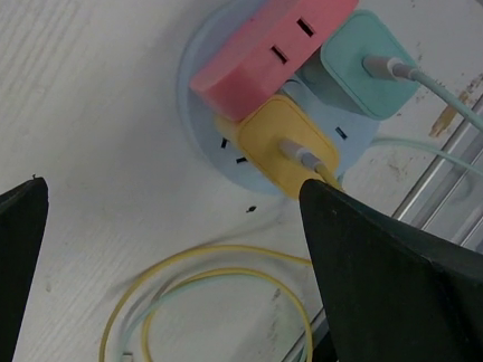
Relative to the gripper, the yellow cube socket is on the right.
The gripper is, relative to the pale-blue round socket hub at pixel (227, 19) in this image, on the left.
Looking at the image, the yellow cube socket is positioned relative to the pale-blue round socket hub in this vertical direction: down.
